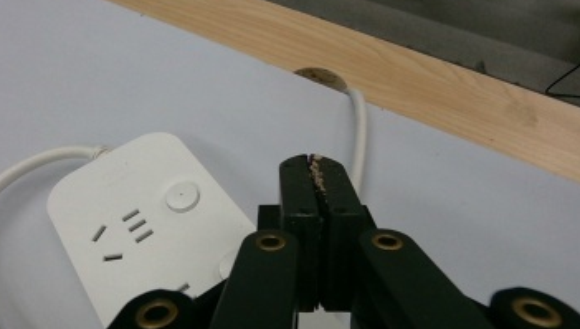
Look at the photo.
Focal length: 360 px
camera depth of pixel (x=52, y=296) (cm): 16.1
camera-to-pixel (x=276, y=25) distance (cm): 32.4
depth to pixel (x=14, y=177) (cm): 17.9
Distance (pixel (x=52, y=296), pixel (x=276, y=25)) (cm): 26.6
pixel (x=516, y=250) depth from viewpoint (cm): 19.0
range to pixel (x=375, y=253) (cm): 6.8
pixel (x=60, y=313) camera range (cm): 15.7
